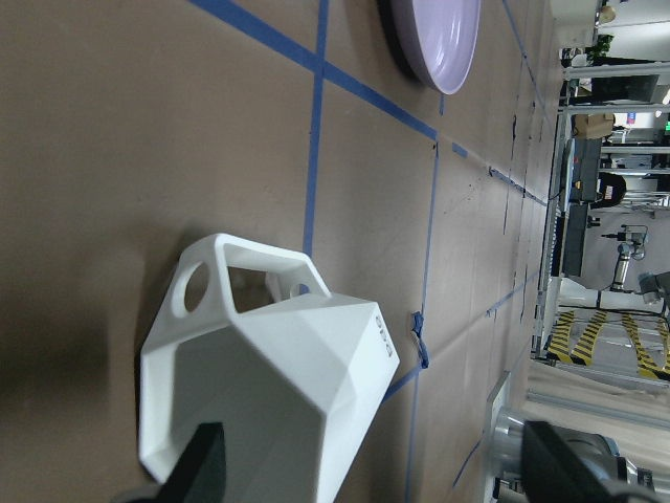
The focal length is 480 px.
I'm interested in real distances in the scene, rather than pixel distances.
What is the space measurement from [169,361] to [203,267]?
4.0 centimetres

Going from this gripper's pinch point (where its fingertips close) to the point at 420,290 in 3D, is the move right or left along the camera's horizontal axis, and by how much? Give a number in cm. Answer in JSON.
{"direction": "right", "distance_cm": 6.9}

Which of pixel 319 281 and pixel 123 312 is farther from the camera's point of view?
pixel 319 281

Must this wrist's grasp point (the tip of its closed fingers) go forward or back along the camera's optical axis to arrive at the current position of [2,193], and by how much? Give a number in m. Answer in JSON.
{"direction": "back", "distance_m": 0.029}

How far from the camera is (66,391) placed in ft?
0.506

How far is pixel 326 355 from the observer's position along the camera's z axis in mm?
175

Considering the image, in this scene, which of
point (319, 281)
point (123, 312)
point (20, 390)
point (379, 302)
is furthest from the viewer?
point (379, 302)

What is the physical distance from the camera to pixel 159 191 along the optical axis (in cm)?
18.0

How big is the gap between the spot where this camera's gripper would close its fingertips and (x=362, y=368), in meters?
0.035

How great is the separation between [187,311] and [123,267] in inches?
1.10

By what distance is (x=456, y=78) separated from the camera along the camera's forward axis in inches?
17.14

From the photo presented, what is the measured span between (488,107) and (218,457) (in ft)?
2.137

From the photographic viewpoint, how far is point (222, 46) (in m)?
0.201

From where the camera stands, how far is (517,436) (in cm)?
99.7

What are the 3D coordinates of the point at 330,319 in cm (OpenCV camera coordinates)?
(-0.4, 2.8, 19.9)

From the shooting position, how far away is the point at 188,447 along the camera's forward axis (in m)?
0.127

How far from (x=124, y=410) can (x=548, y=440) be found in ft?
0.465

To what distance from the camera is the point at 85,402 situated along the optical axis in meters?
0.161

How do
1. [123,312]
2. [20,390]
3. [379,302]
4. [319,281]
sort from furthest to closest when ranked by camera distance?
[379,302]
[319,281]
[123,312]
[20,390]

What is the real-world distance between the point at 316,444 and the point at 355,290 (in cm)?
19.7

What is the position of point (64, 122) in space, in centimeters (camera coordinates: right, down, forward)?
(-8.3, -3.9, 14.5)

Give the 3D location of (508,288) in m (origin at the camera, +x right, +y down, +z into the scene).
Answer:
(0.371, 0.083, 1.066)

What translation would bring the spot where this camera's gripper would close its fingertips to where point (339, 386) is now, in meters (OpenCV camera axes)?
(-0.012, -0.012, 0.005)

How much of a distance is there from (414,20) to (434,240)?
24.5 centimetres

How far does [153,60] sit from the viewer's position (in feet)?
0.560

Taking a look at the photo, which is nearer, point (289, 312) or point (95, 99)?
point (95, 99)
